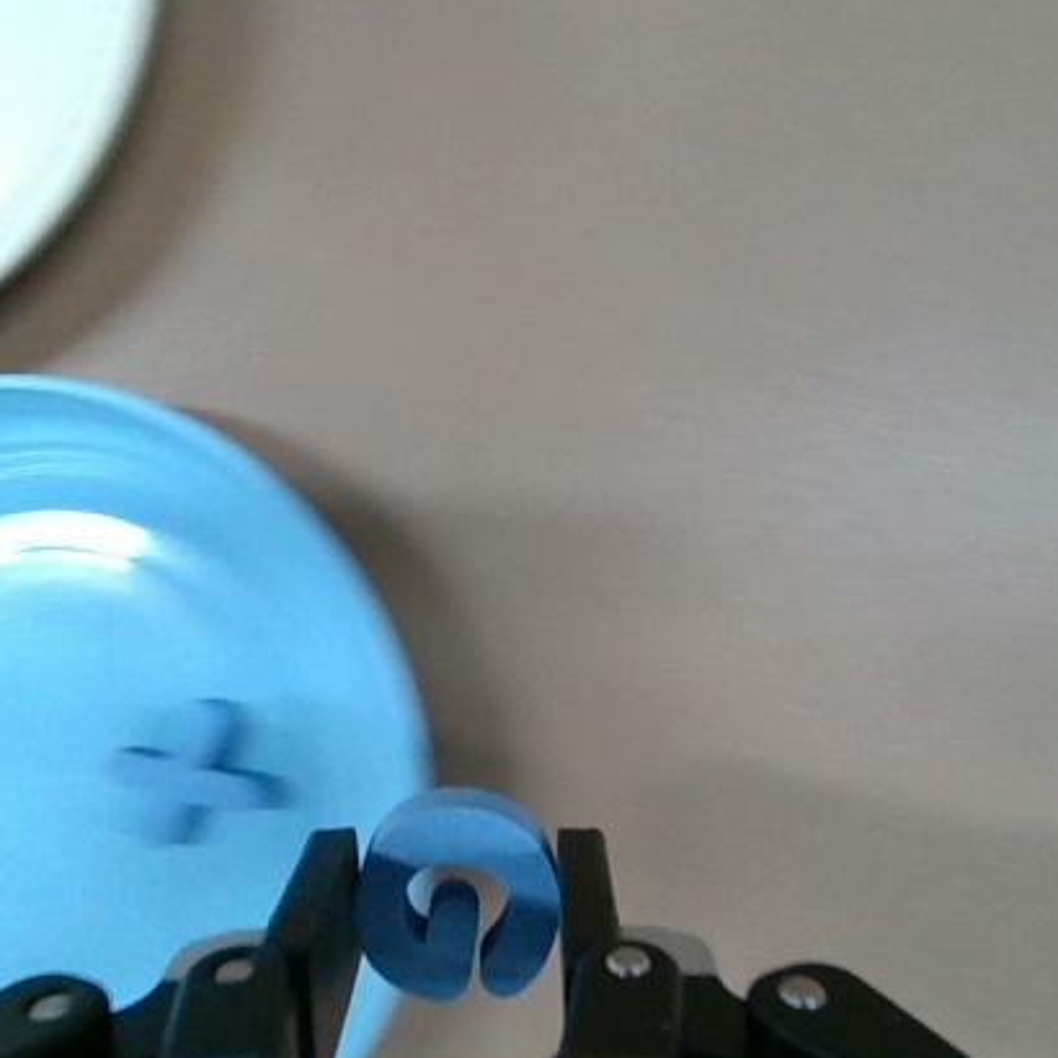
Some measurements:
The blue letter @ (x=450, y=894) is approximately 29 millimeters in width.
